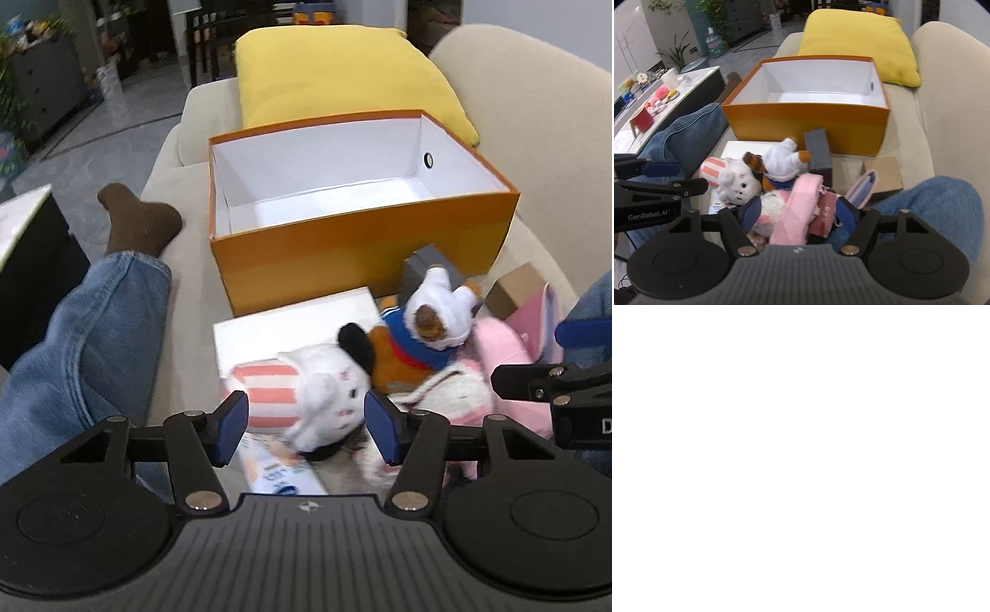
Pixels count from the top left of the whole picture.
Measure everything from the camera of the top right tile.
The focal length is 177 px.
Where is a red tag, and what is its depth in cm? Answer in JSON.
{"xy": [826, 216], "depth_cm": 18.5}
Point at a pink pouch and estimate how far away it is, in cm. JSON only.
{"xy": [799, 211], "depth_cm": 17.0}
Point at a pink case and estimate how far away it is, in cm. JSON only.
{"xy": [863, 188], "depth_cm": 17.5}
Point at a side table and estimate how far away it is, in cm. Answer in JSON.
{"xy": [684, 80], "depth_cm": 87.0}
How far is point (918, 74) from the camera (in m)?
0.43
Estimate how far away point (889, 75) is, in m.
0.47
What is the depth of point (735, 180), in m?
0.26
